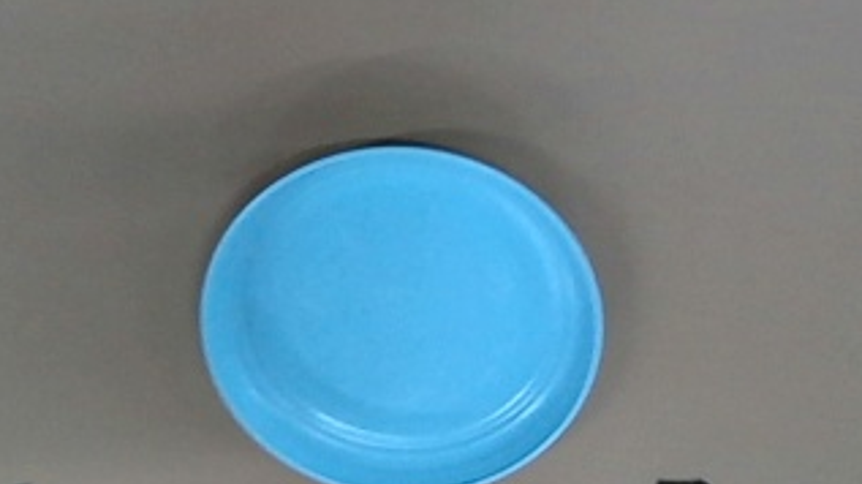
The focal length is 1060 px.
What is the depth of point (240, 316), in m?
0.536
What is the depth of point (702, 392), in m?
0.547
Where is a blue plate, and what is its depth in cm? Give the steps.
Position in the image: (398, 303)
Endpoints: (202, 322), (602, 322)
Span in pixels = 602 - 202 = 400 px
Physical span ≈ 19.7 cm
Depth = focal length * physical span / span in pixels = 1060 * 19.7 / 400 = 52.2 cm
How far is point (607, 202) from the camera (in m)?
0.515
